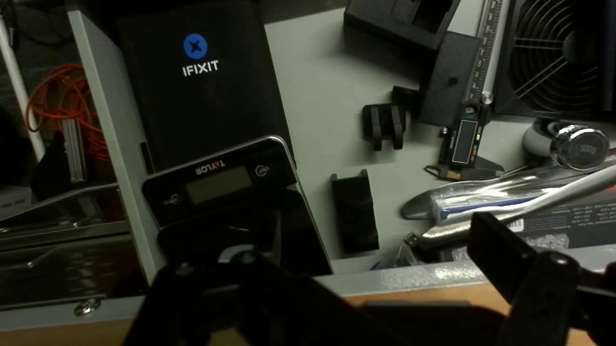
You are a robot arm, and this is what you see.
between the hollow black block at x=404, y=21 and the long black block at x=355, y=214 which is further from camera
long black block
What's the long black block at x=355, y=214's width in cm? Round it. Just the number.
4
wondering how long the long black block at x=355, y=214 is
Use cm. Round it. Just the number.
8
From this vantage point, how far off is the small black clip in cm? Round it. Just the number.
33
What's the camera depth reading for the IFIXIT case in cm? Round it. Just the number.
33
